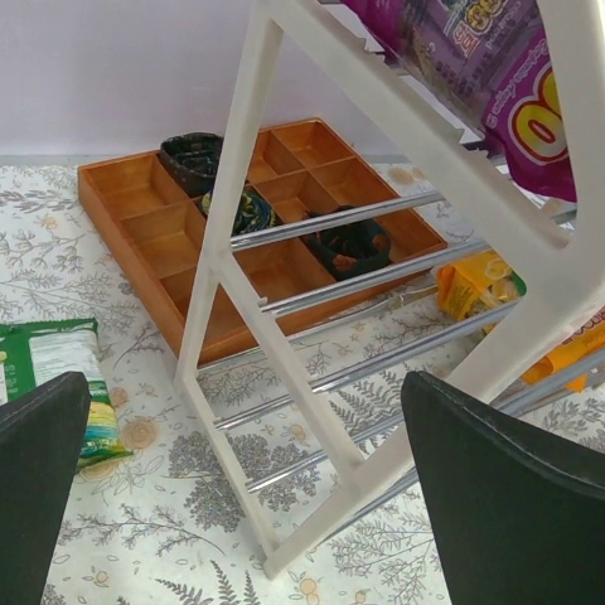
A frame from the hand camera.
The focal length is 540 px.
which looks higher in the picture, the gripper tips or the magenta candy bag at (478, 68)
the magenta candy bag at (478, 68)
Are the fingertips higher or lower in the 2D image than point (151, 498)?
higher
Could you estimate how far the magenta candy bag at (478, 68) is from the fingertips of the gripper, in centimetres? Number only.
12.0
